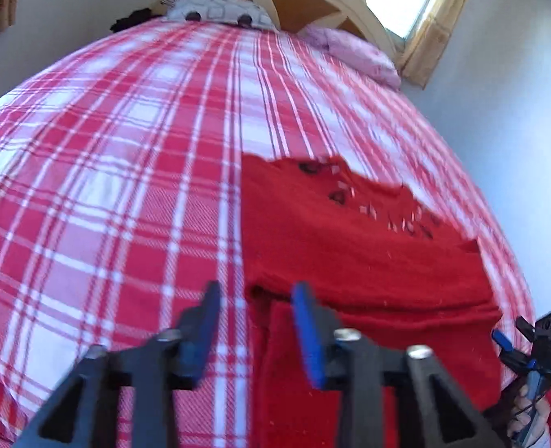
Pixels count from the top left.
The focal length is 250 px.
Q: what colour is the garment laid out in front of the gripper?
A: red
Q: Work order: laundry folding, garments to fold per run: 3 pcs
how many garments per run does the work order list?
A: 3 pcs
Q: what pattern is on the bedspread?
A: It has a plaid pattern of crossing bands and lines.
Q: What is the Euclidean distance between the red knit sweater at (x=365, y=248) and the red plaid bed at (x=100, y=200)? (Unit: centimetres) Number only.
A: 26.7
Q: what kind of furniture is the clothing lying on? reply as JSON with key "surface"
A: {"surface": "bed"}
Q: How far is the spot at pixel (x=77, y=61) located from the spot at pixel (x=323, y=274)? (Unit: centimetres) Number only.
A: 64.9
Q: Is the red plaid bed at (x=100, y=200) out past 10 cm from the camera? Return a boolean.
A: True
